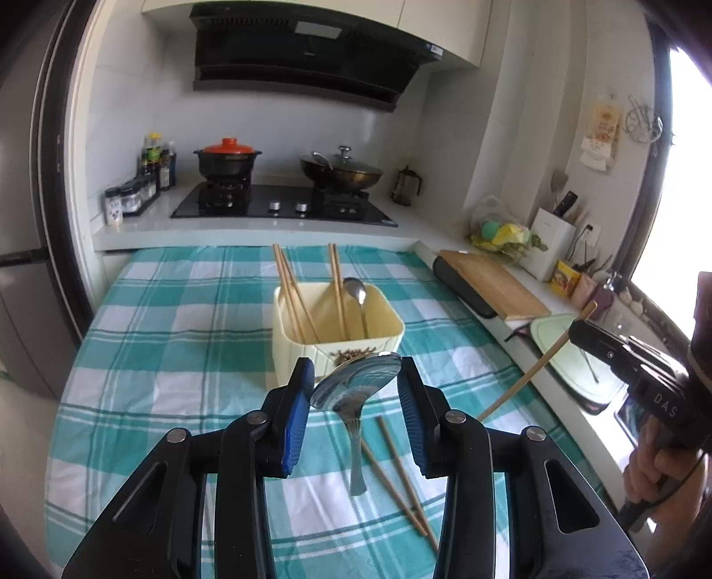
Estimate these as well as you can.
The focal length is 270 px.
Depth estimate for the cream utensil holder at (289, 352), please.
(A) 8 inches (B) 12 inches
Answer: B
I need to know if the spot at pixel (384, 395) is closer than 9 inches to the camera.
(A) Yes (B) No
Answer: B
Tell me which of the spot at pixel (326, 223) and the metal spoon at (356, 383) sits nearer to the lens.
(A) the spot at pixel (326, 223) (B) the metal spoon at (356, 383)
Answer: B
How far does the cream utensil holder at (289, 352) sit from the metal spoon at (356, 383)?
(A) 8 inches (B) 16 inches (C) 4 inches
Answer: A
